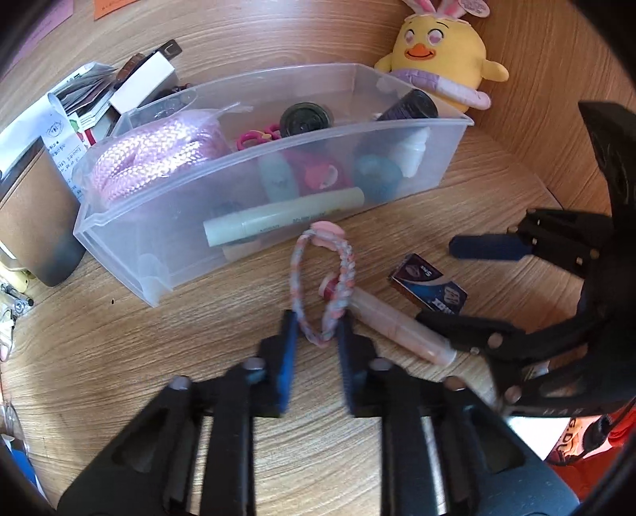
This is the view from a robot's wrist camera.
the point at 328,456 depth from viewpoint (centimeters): 8.9
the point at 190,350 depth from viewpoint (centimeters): 11.6
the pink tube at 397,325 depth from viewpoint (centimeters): 11.6
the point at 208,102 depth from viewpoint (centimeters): 18.1
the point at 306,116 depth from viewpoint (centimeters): 16.7
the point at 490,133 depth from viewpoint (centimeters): 29.2
